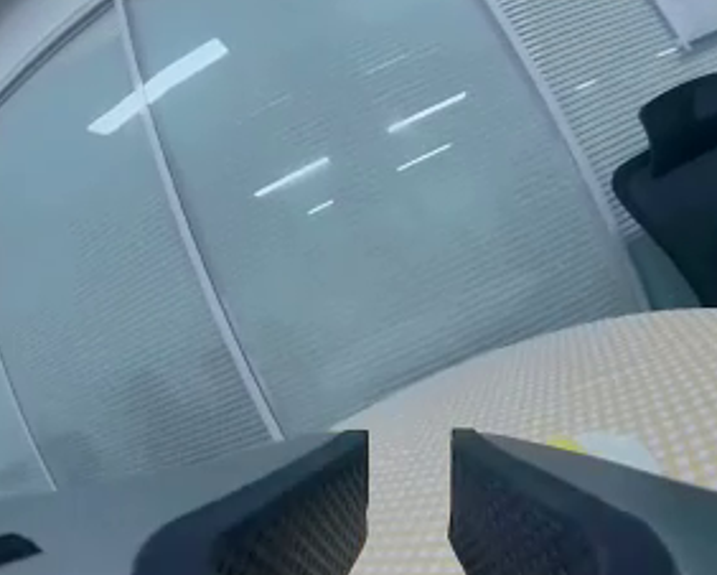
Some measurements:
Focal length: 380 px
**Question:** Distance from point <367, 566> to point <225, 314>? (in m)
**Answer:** about 0.834 meters

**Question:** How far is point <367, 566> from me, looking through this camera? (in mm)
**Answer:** about 367 millimeters

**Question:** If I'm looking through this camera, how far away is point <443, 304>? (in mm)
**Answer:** about 976 millimeters

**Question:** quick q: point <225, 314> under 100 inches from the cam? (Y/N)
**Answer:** Y

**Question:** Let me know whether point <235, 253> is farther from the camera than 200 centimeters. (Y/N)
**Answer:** N

